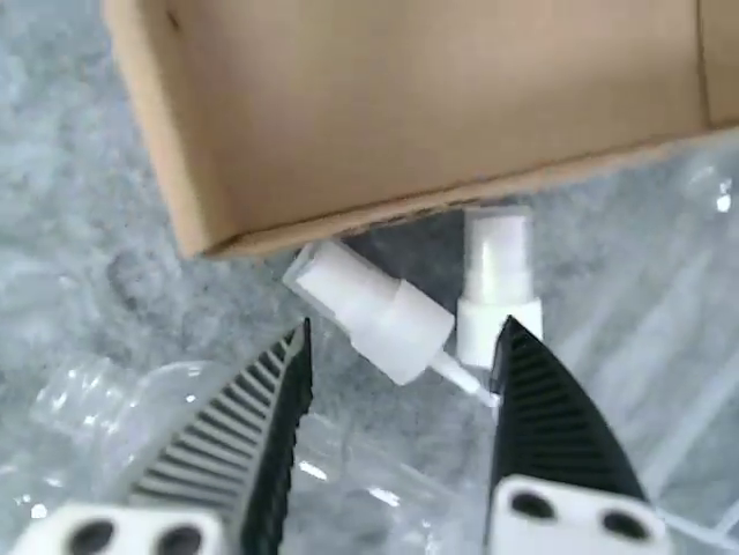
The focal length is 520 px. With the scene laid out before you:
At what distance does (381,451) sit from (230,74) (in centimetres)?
11.9

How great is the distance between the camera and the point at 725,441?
0.564 ft

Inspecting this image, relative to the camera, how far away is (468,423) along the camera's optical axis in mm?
162

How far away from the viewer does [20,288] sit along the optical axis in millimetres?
137

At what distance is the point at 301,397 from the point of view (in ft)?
0.395

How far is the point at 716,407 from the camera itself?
0.171 meters

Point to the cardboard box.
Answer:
[381,103]

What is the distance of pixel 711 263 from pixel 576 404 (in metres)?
0.100

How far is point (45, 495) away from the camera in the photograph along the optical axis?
0.142 metres

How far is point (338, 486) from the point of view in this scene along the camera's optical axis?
158 mm

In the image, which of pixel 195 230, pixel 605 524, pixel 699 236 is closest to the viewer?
pixel 605 524

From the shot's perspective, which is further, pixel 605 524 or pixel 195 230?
pixel 195 230

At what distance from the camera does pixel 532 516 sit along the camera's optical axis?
77 millimetres

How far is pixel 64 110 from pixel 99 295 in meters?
0.048

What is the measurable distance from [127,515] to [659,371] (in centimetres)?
15.8

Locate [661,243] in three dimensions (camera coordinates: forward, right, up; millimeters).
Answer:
(163, 92, 12)

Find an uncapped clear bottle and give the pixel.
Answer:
(103,399)

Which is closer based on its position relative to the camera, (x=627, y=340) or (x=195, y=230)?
(x=195, y=230)

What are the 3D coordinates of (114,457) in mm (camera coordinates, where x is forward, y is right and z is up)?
(143, -69, -48)
